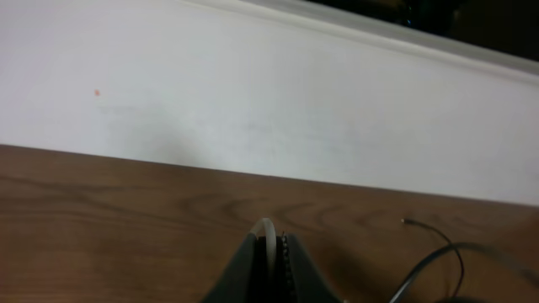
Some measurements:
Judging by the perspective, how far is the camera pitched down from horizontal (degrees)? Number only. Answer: 44
